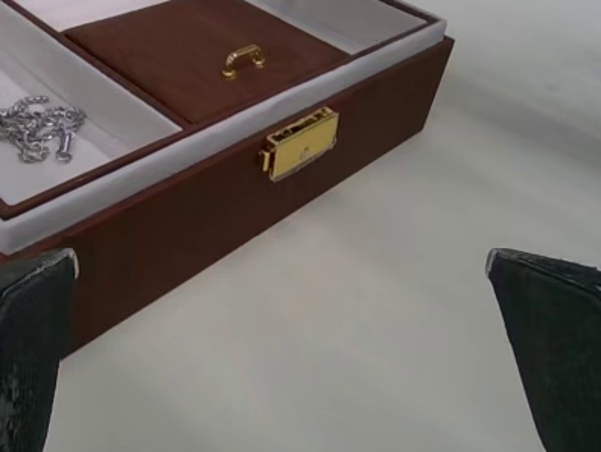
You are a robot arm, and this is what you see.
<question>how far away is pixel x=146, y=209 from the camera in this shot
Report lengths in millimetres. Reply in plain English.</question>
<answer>The z-distance from the camera to pixel x=146, y=209 is 176 millimetres.</answer>
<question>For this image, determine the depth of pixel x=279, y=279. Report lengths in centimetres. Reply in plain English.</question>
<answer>Pixel x=279, y=279 lies at roughly 22.6 centimetres from the camera.</answer>
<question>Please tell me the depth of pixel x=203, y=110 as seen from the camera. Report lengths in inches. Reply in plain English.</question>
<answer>The camera is separated from pixel x=203, y=110 by 7.6 inches.</answer>
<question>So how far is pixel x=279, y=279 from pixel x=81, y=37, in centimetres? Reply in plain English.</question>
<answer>Measured in 3D, the distance from pixel x=279, y=279 to pixel x=81, y=37 is 11.9 centimetres.</answer>
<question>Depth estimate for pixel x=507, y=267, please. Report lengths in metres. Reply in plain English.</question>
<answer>Pixel x=507, y=267 sits 0.102 metres from the camera.</answer>
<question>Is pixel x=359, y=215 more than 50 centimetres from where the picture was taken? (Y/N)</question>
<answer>N</answer>
